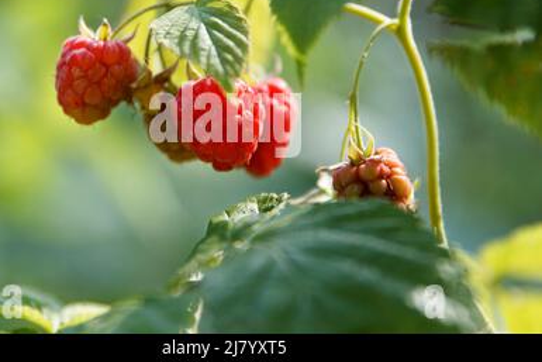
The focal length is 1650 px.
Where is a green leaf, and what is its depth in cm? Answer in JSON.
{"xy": [337, 278], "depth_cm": 28.4}
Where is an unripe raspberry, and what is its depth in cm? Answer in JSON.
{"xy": [95, 76], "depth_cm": 35.4}
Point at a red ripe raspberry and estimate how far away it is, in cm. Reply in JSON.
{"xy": [273, 127], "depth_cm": 37.5}
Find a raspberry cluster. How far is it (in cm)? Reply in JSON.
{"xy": [196, 114], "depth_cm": 34.4}
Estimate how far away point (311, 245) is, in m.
0.293
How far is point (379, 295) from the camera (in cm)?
28.1
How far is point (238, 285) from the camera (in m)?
0.288
